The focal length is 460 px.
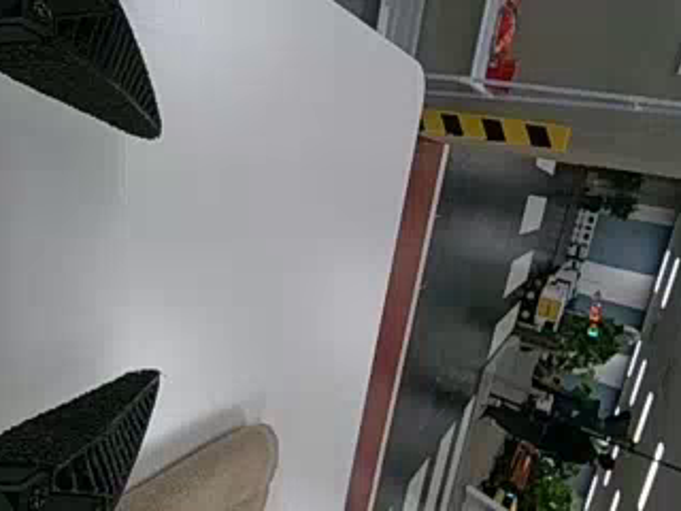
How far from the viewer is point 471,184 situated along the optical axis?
12.318 feet

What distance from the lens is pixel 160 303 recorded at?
287 millimetres

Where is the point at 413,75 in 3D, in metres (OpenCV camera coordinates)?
(0.081, -0.199, 0.506)

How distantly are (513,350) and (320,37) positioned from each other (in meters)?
8.434

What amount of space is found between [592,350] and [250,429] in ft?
30.413

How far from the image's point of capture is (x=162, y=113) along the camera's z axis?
0.835 ft

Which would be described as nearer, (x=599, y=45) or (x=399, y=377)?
(x=599, y=45)

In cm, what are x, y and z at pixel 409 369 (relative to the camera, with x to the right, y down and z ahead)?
(52.7, 86.8, 351.5)

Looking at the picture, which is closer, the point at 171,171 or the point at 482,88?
the point at 171,171

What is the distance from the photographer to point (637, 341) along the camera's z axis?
10.720 m

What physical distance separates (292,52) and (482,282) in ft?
15.888

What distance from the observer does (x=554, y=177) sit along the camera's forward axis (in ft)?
25.020

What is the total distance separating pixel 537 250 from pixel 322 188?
841.3cm

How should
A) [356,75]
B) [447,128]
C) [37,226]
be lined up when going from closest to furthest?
[37,226] → [356,75] → [447,128]

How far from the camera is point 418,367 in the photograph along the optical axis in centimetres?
368.3

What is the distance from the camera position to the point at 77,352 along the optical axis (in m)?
0.247

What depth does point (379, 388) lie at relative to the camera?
308.2cm

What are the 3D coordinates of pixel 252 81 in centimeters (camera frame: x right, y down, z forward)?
(-5.9, -11.5, 30.5)

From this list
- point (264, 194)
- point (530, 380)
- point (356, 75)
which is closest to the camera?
point (264, 194)

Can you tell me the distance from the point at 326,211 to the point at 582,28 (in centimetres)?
189.4

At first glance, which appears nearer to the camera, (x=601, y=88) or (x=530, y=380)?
(x=601, y=88)

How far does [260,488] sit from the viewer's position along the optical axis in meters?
0.389

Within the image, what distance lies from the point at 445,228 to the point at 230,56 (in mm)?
3276
